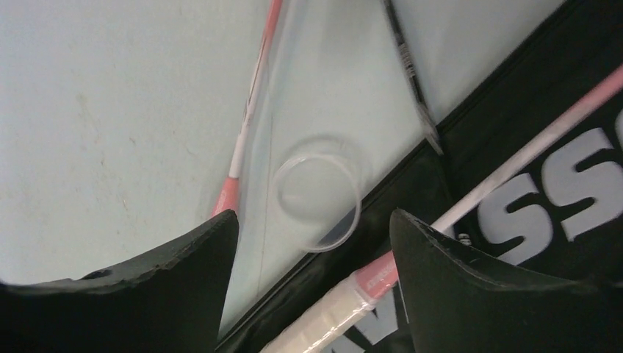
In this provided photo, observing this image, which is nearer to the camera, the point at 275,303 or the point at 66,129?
the point at 275,303

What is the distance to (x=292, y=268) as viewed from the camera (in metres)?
0.237

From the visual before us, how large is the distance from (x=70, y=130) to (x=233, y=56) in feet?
0.546

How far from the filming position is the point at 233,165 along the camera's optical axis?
222mm

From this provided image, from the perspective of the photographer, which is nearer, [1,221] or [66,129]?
[66,129]

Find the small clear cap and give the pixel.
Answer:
[317,202]

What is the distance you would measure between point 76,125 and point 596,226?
38.3 centimetres

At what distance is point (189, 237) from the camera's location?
10.7 cm

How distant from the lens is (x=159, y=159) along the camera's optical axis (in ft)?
0.828

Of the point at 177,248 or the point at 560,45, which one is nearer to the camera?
the point at 177,248

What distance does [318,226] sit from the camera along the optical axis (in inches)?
9.03

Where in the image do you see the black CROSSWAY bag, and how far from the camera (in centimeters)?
(566, 66), 16.9 centimeters

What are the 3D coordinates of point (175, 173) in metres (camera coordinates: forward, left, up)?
(0.251, 0.111, 0.003)

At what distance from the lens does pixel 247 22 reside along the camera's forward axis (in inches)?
8.44

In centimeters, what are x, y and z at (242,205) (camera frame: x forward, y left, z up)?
(24.2, 5.5, -2.2)

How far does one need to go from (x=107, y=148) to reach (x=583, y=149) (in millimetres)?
337

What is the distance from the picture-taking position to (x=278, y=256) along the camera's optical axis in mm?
242

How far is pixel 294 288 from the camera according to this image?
0.234 meters

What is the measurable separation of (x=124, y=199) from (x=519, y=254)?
0.300 metres
